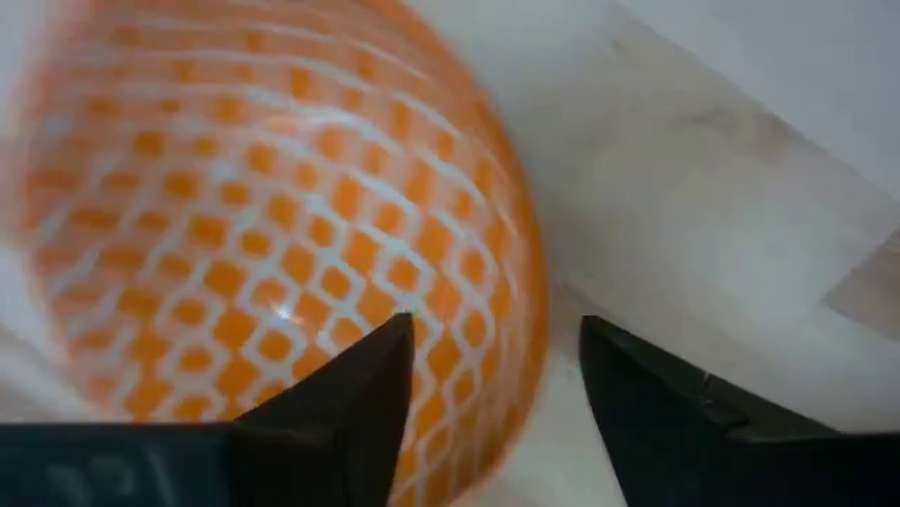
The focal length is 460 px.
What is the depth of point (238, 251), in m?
0.143
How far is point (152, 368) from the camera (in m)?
0.145
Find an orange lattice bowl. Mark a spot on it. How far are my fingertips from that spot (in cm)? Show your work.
Where the fingertips would meet: pixel (501, 335), depth ≈ 10.9 cm
Orange lattice bowl: pixel (276, 192), depth ≈ 13.8 cm
Ahead = object depth − fingertip depth = 13.8 − 10.9 = 2.9 cm
Right of the fingertips ≈ -6.5 cm
Down from the fingertips ≈ -3.8 cm
Distance = √(ahead² + right² + down²) = √(2.9² + (-6.5)² + (-3.8)²) = 8.1 cm
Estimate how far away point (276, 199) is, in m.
0.139
